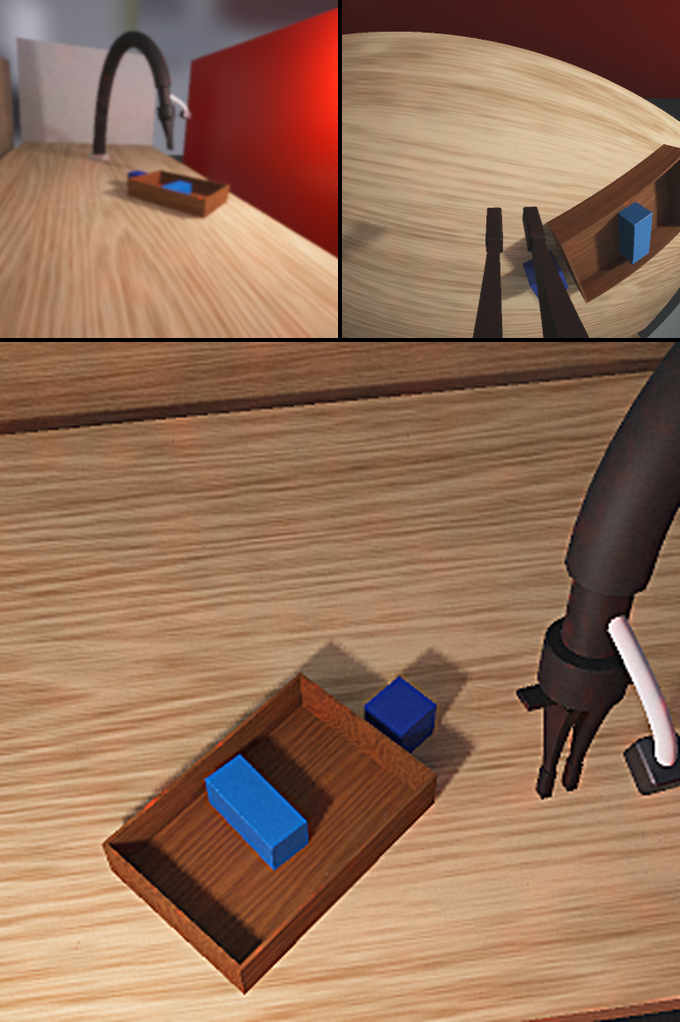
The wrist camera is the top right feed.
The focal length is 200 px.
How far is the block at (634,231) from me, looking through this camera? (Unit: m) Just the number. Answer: 0.23
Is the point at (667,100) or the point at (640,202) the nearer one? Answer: point at (640,202)
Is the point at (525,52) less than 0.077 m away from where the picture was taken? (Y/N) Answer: N
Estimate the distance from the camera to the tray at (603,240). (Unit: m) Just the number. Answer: 0.27
